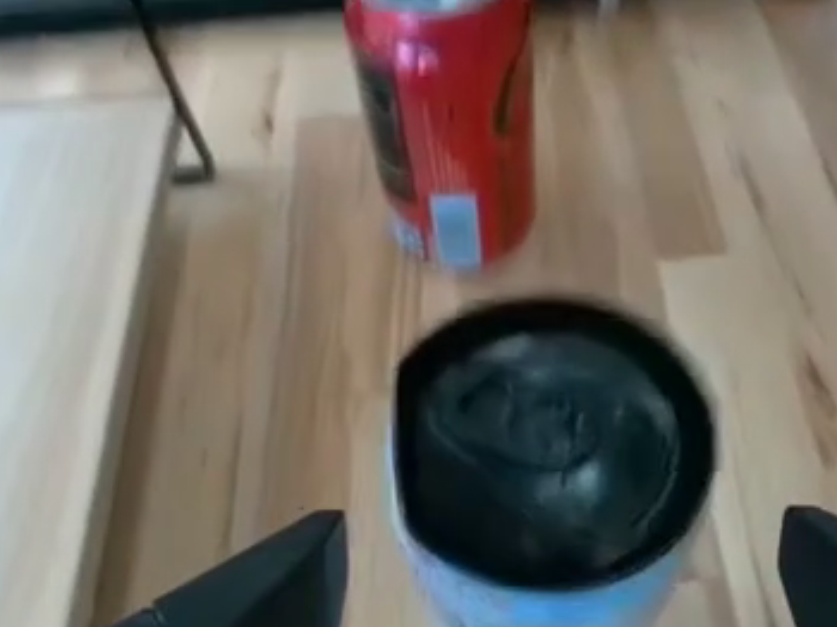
Prompt: Consider two claims. First: the red can at pixel (438, 25) is farther from the lens than the slim silver-and-blue canned beverage at pixel (551, 431). Second: the slim silver-and-blue canned beverage at pixel (551, 431) is farther from the lens than the red can at pixel (438, 25). Which one is correct, the first claim or the second claim?
Response: The first claim

Prompt: To make the slim silver-and-blue canned beverage at pixel (551, 431) as far from the camera as the red can at pixel (438, 25), which way would the slim silver-and-blue canned beverage at pixel (551, 431) need to move, away from the camera or toward the camera?
Response: Away from the camera

Prompt: If the photo were a map with north at the top, would the red can at pixel (438, 25) be south of the slim silver-and-blue canned beverage at pixel (551, 431)?
Response: No

